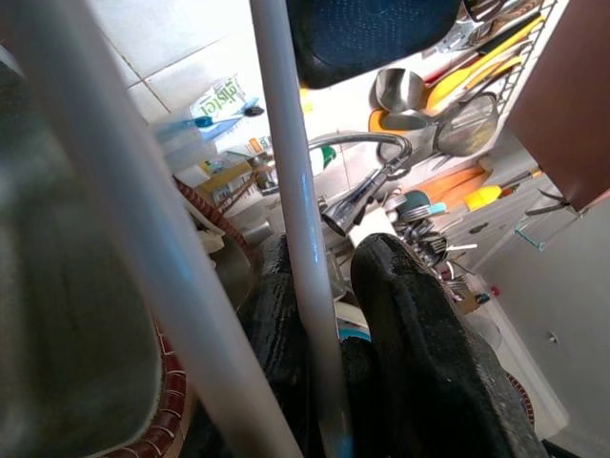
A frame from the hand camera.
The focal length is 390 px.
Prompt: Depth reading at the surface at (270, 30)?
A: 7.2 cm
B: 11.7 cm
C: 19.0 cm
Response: A

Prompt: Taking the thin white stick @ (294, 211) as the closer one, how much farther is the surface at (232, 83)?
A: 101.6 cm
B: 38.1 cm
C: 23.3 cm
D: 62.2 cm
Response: B

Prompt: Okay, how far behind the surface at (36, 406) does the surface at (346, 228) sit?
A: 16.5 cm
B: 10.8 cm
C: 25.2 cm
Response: C

